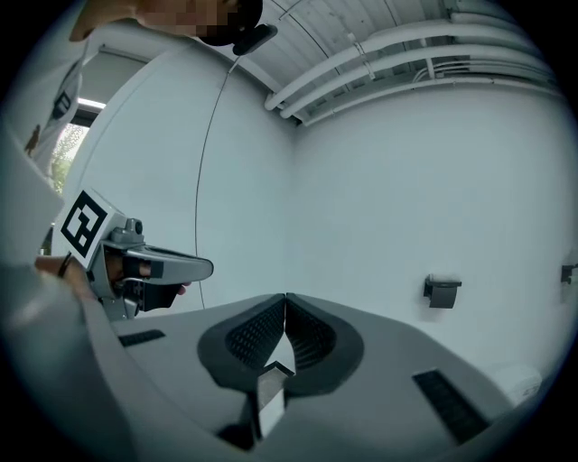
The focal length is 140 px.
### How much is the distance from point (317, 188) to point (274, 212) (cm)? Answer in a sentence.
The 3D distance between point (317, 188) and point (274, 212) comes to 42.7 centimeters.

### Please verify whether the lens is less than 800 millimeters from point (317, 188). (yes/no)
no

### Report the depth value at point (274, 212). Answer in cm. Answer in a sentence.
Point (274, 212) has a depth from the camera of 116.7 centimeters.

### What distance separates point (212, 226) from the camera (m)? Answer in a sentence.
The camera is separated from point (212, 226) by 0.777 meters.

